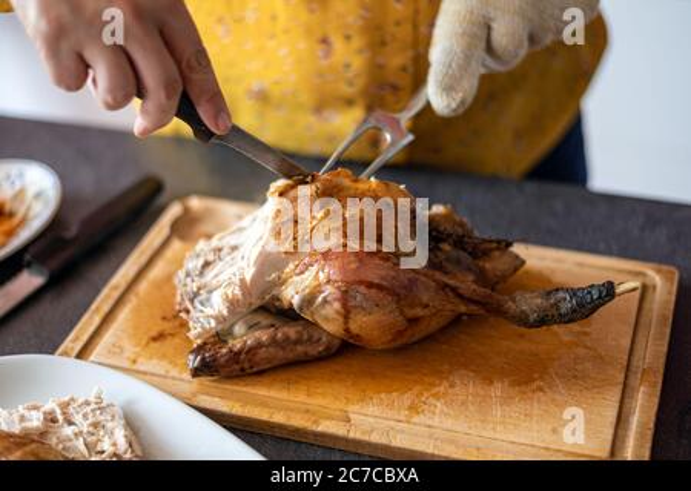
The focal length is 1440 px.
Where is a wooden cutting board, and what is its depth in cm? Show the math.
Location: (423, 376)
Edges: (72, 335), (657, 385)
Size in the image = √((657 - 72)² + (385 - 335)²) = 587 px
Actual size ≈ 35.8 cm
Distance = focal length · actual size / size in the image = 1440 · 35.8 / 587 = 87.8 cm
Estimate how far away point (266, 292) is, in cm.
88.7
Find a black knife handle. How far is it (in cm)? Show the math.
Location: (91, 229)
Edges: (28, 266), (162, 183)
Size in the image = √((162 - 28)² + (266 - 183)²) = 158 px
Actual size ≈ 11.1 cm
Distance = focal length · actual size / size in the image = 1440 · 11.1 / 158 = 101.2 cm
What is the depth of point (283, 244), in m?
0.88
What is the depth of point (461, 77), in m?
0.94
